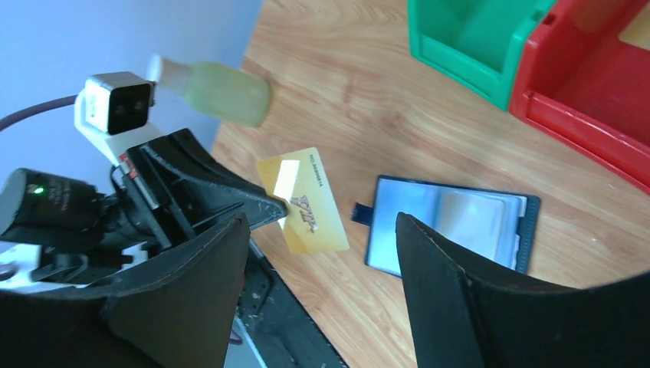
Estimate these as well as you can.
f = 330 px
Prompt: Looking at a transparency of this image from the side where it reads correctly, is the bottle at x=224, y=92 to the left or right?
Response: left

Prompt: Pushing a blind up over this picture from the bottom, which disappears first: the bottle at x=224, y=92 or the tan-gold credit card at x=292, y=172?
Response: the tan-gold credit card

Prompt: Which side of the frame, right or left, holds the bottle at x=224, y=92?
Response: left

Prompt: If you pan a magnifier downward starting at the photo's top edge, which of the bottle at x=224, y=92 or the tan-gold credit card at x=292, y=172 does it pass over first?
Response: the bottle

